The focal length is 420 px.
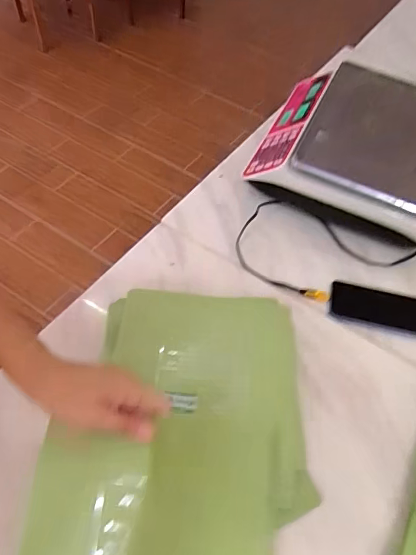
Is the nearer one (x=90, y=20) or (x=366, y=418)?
(x=366, y=418)

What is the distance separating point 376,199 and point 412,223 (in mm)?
72

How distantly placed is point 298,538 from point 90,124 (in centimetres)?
193.5

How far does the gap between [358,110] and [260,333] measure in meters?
0.503

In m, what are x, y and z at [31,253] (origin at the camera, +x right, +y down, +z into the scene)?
(-0.642, -0.086, 1.542)

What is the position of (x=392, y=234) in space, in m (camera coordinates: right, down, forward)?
(0.299, -0.069, 0.681)

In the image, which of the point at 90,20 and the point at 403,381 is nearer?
the point at 403,381

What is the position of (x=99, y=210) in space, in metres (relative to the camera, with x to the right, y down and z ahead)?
(-0.425, -0.261, 1.672)

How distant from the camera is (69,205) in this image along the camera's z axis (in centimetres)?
167.5

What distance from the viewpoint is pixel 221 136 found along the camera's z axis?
207.1 centimetres

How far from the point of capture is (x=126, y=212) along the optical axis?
168.5 centimetres

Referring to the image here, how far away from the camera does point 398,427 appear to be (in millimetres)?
513

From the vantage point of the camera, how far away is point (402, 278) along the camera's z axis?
0.665 meters

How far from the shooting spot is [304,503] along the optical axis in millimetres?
449

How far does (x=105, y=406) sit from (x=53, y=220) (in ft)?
4.618

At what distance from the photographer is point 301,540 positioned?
0.445 metres

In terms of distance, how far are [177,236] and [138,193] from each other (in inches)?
43.32

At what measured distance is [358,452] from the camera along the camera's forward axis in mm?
492

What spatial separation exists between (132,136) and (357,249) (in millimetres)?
1495

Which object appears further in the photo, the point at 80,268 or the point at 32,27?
the point at 32,27

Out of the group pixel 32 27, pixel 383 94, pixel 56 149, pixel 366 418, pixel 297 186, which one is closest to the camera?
pixel 366 418

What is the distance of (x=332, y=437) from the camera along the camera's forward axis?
0.508 meters

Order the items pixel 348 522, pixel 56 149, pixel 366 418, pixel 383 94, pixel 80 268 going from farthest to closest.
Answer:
pixel 56 149, pixel 80 268, pixel 383 94, pixel 366 418, pixel 348 522
